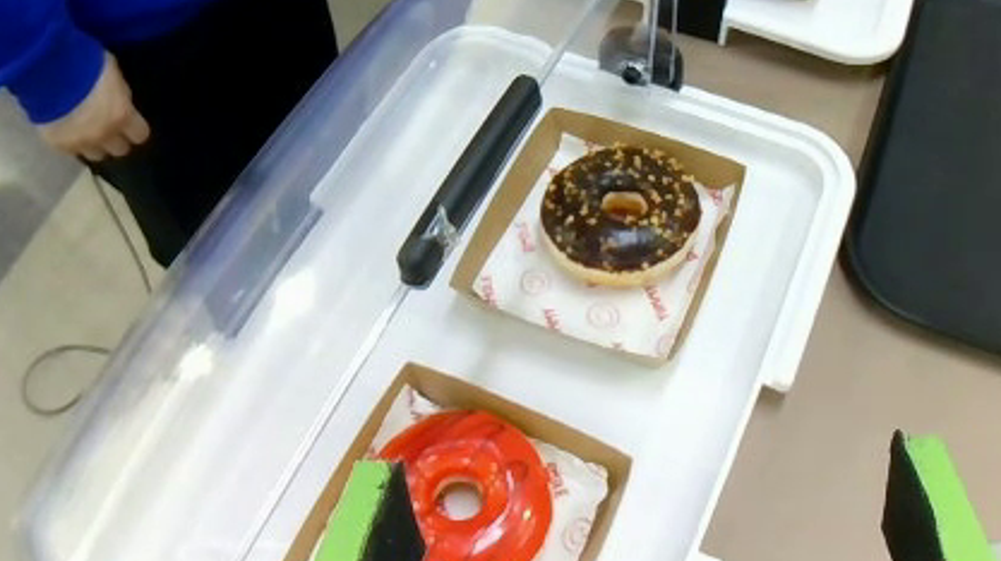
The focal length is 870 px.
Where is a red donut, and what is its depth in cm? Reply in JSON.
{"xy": [457, 447], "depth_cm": 41.1}
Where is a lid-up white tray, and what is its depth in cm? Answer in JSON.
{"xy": [675, 415], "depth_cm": 45.6}
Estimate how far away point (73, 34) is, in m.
0.60
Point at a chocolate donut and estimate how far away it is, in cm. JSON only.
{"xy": [622, 207], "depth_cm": 50.8}
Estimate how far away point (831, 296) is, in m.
0.50
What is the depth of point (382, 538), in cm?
12.0
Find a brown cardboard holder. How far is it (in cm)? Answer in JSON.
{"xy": [447, 391], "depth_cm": 43.8}
